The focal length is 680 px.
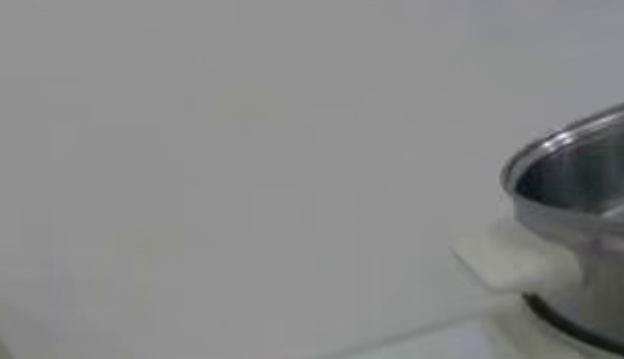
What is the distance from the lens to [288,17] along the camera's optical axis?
2.213 ft

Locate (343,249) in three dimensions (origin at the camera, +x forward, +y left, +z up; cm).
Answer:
(72.2, -3.0, -7.4)

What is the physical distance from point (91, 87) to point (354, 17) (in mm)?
267

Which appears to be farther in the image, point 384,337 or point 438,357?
point 384,337

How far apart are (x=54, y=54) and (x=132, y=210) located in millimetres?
177

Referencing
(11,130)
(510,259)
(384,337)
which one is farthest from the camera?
(384,337)

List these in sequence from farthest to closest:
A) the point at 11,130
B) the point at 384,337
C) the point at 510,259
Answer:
the point at 384,337, the point at 11,130, the point at 510,259

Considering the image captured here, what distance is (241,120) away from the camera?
27.10 inches

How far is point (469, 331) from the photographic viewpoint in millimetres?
714

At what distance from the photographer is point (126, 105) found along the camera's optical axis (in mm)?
675

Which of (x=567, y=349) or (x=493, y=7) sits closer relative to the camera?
(x=567, y=349)

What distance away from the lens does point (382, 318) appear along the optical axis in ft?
2.423

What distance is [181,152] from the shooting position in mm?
689

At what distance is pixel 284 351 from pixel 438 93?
311mm

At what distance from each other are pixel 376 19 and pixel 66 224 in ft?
1.235

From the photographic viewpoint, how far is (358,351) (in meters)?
0.732

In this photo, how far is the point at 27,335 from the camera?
2.326ft

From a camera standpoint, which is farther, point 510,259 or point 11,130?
point 11,130

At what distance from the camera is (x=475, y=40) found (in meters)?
0.696

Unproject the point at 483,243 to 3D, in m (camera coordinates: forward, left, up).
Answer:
(0.429, -0.100, -0.039)

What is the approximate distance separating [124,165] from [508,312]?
402 millimetres

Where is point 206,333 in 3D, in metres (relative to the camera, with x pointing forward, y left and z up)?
(0.725, 0.116, -0.169)

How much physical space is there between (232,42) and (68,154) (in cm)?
20.4
